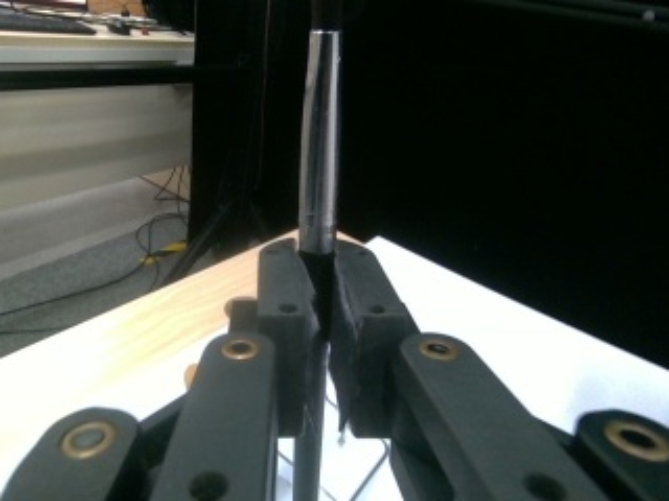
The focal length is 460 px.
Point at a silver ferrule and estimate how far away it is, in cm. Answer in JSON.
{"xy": [316, 220], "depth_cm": 9.6}
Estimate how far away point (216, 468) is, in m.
0.05
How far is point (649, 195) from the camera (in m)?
0.86
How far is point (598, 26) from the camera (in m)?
0.84
